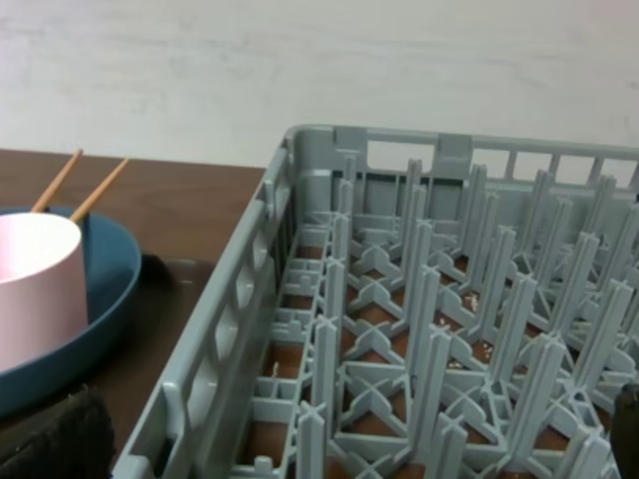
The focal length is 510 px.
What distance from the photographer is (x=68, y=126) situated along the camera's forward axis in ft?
2.06

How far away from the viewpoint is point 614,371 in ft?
1.06

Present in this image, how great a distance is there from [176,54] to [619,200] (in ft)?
1.56

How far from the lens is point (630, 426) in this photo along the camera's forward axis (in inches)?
3.17

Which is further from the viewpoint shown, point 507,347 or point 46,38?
point 46,38

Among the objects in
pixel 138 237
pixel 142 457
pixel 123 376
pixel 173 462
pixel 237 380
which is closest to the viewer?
pixel 142 457

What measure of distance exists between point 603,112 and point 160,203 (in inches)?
19.31

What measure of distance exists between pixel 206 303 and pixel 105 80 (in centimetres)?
45.7

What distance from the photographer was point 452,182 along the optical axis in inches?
18.20

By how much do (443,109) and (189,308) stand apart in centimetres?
35.7

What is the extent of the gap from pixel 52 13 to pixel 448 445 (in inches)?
23.54

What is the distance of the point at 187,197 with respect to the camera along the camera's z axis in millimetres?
552

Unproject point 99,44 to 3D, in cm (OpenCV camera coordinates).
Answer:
(-24.1, -21.4, 57.5)

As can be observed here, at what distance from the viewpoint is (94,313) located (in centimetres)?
36.4

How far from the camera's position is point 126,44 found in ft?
1.88

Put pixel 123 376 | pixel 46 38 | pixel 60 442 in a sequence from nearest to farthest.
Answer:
pixel 60 442 < pixel 123 376 < pixel 46 38

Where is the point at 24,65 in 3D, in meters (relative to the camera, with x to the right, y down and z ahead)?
(-0.334, -0.198, 0.597)

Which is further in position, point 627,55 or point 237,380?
point 627,55

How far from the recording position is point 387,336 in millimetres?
342

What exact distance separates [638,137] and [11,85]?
722 mm

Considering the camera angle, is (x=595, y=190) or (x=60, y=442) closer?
(x=60, y=442)

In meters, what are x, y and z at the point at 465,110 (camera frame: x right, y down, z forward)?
(0.164, -0.144, 0.562)

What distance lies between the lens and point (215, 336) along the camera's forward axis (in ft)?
0.81
